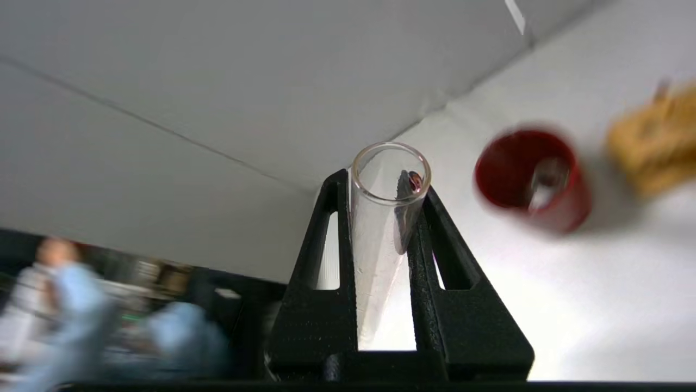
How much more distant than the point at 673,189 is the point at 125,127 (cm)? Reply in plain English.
It's 17.8 centimetres deeper.
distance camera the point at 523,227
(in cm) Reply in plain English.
35.8 centimetres, roughly.
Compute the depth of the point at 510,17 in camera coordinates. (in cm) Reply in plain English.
38.2 centimetres.
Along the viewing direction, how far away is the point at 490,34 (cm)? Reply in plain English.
The camera is 39.8 centimetres from the point at 490,34.
